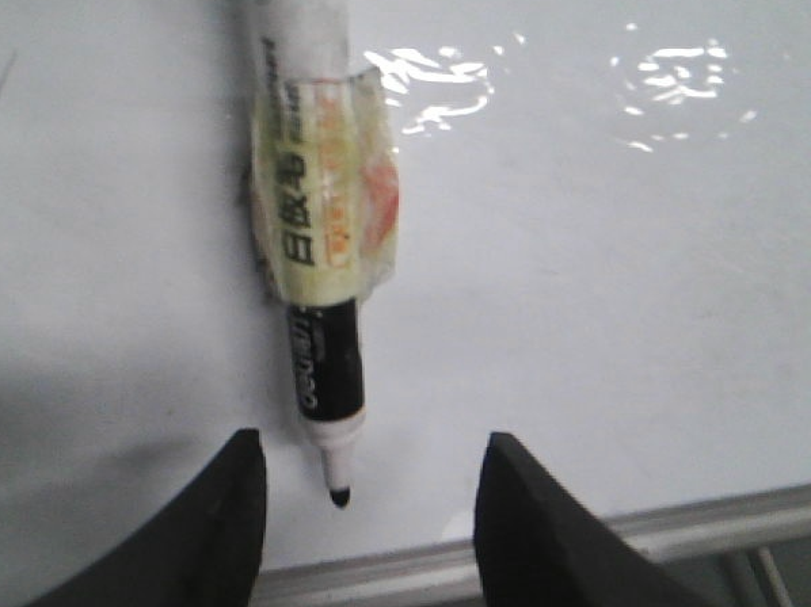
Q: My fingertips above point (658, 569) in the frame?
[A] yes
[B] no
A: [A] yes
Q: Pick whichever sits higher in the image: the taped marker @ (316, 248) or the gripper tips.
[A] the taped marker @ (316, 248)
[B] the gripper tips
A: [A] the taped marker @ (316, 248)
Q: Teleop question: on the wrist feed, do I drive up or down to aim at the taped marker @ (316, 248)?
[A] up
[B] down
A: [A] up
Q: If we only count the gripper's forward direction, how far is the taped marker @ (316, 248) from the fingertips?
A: 1.9 cm.
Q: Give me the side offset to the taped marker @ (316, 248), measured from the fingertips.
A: 1.0 cm left.
